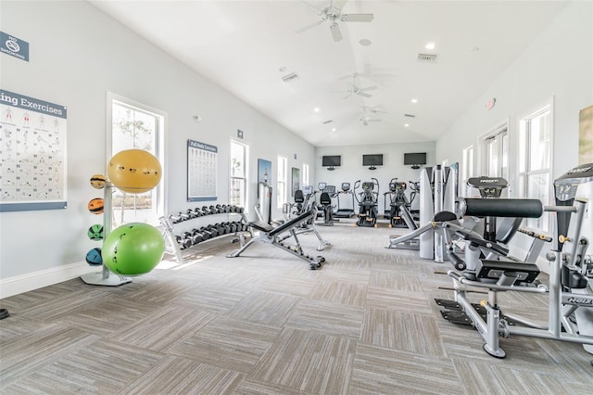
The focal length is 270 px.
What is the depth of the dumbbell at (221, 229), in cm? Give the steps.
Endpoints: (213, 228), (230, 228)
Real size ~ 34.6 cm
Apparent size = 230 - 213 = 17 px
Depth = focal length * real size / apparent size = 270 * 34.6 / 17 = 549.5 cm
